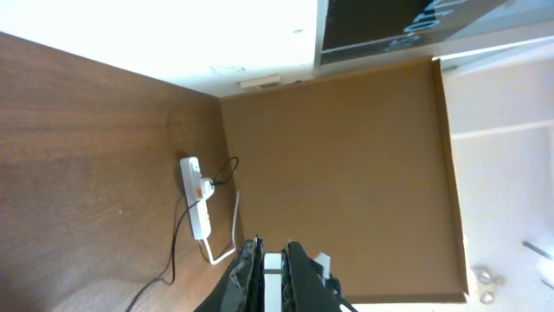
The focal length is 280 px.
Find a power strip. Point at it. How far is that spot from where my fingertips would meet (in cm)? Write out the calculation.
Where the fingertips would meet: at (274, 256), depth ≈ 9.5 cm
Power strip: at (199, 215), depth ≈ 69.4 cm
Forward = object depth - fingertip depth = 69.4 - 9.5 = 59.9 cm
Right of the fingertips ≈ -19.2 cm
Down from the fingertips ≈ 11.1 cm
Straight-line distance = √(forward² + right² + down²) = √(59.9² + (-19.2)² + 11.1²) = 63.9 cm
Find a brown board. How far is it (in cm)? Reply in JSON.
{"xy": [339, 139], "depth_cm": 102.0}
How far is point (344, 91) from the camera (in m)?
1.00
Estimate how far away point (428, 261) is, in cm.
99.9
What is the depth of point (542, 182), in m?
2.38
